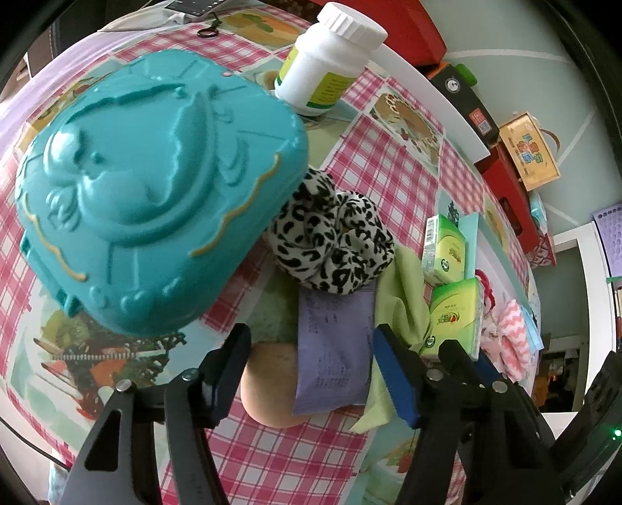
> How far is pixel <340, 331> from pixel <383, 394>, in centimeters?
4.3
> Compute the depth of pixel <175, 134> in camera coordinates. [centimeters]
4.1
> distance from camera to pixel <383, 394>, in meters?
0.111
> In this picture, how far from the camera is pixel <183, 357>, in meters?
0.107
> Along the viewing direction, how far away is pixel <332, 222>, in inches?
4.2
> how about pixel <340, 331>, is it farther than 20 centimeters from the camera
Nope
